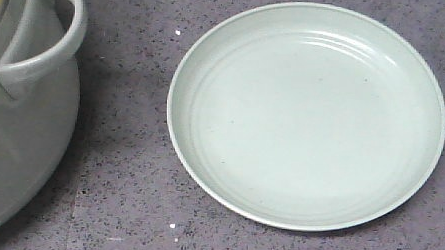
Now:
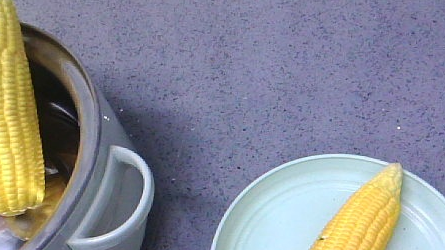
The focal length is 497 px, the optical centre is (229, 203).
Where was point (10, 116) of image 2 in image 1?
out of view
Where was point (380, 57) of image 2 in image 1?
out of view
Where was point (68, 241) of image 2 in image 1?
out of view
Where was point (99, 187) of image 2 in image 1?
[23, 13]
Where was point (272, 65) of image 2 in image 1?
out of view
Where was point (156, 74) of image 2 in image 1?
out of view
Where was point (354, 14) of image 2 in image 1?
out of view
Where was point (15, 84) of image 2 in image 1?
out of view
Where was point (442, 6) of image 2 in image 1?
out of view
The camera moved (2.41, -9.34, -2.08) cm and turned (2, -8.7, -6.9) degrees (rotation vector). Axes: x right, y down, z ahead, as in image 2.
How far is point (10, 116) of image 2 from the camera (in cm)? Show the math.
In image 1: out of view, so can't triangulate
Depth ≈ 34.4 cm
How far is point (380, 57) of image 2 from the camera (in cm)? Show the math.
In image 1: out of view, so can't triangulate
Depth ≈ 49.5 cm
